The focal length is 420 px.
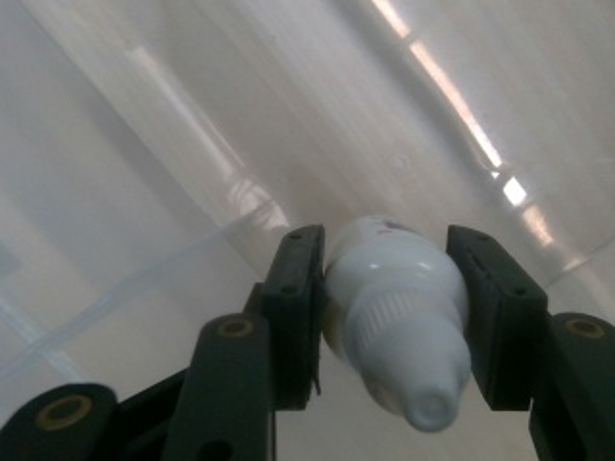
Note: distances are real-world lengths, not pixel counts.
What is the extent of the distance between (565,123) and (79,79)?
0.579ft

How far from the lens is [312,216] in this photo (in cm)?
15.9

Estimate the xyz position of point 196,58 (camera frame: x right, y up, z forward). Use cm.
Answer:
(-3.9, 6.1, 15.2)

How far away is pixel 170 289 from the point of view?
17.2 centimetres

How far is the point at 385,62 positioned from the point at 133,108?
0.304 ft

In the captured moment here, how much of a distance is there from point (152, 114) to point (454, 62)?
0.110 metres

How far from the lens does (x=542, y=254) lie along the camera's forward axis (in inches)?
6.02

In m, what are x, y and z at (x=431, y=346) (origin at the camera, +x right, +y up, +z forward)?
(0.020, -0.019, 0.065)

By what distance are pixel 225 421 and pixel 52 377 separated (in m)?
0.171

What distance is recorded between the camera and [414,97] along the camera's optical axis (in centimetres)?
14.6

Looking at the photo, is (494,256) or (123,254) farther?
(123,254)

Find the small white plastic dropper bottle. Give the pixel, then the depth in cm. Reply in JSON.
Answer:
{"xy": [398, 321], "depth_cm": 6.9}

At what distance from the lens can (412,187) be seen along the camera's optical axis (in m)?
0.153

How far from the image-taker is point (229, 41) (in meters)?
0.149

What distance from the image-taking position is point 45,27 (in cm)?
15.6

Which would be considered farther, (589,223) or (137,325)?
(137,325)

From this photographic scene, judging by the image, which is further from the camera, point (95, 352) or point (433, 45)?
point (95, 352)

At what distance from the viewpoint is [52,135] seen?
16.4 centimetres
